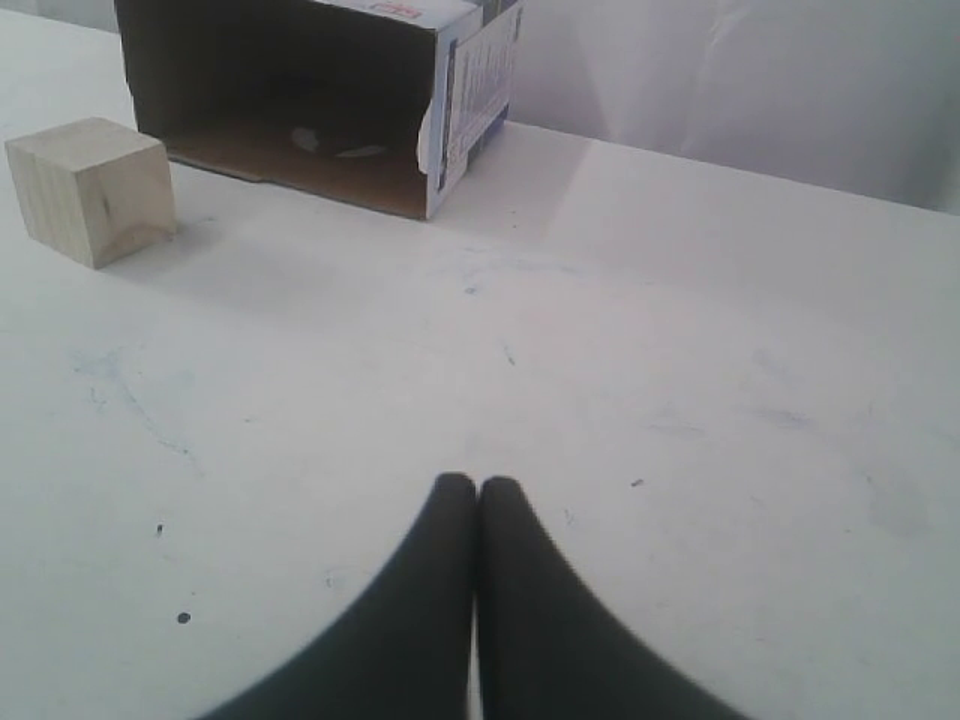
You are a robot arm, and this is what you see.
Q: What about the cube, within 20 centimeters of the jaw tips?
A: no
